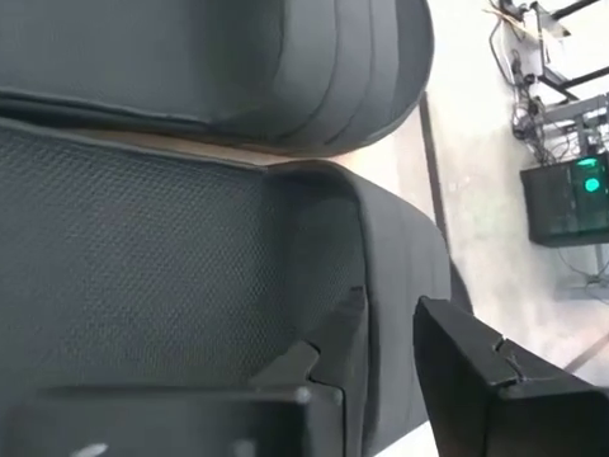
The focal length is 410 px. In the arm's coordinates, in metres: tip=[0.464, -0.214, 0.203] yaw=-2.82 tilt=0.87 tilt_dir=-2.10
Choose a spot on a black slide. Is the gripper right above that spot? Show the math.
Black slide: pixel (133, 254)
Where the gripper would land: (390, 300)
Error right in the image ~ -0.054 m
Error up in the image ~ 0.011 m
Image right, in the arm's axes = (cos(yaw), sin(yaw)) = (cos(-2.82), sin(-2.82)) = (-0.949, -0.316)
Image up, in the arm's axes = (-sin(yaw), cos(yaw)) = (0.316, -0.949)
Move = error right * image right + error up * image up = -0.054 * (-0.949, -0.316) + 0.011 * (0.316, -0.949) = (0.055, 0.007) m
Target = tip + move = (0.464, -0.214) + (0.055, 0.007) = (0.519, -0.207) m
Length of the move = sqrt(0.055**2 + 0.007**2) = 0.055 m
Lined up (within 0.02 m)? 0.055 >= 0.02, so no
